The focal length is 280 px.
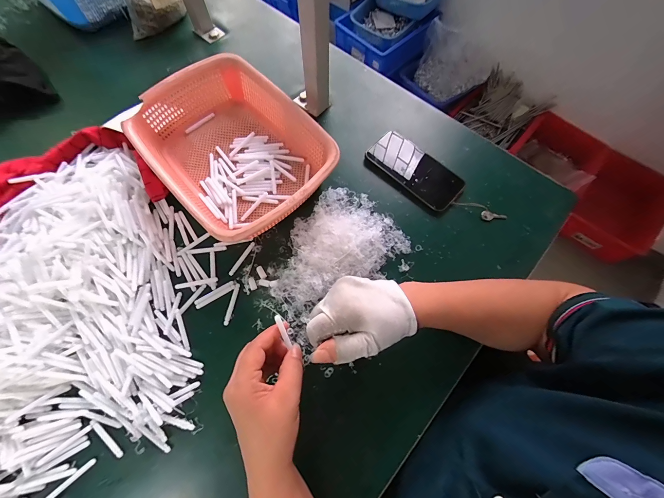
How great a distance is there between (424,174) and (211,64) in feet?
1.267

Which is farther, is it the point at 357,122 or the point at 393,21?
the point at 393,21

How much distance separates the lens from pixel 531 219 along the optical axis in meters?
0.432

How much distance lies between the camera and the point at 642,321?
239 millimetres

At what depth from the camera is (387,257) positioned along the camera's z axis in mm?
417

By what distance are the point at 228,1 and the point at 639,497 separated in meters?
0.870

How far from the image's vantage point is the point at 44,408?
0.347 meters

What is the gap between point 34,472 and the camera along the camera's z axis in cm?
32.4

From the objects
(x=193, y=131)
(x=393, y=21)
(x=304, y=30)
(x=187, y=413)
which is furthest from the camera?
(x=393, y=21)

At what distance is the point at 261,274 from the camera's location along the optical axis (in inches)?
16.15

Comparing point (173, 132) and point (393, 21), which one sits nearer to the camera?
point (173, 132)

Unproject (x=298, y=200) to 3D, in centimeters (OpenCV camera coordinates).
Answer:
(-4.4, -6.4, 37.3)

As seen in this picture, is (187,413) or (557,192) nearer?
(187,413)

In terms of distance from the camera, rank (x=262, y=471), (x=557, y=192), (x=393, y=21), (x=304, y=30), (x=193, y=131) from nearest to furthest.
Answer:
(x=262, y=471) < (x=304, y=30) < (x=557, y=192) < (x=193, y=131) < (x=393, y=21)

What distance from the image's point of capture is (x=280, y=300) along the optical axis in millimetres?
397

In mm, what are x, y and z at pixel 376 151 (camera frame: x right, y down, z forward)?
(76, -165, 478)

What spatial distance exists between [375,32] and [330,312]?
128.7 centimetres

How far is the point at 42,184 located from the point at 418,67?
52.21 inches

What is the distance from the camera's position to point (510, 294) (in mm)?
324

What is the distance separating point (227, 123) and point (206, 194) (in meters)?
0.143

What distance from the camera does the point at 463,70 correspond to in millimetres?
1123

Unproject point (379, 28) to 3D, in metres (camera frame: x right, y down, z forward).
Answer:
(0.199, -0.914, 1.166)

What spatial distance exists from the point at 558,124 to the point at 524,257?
1102 millimetres
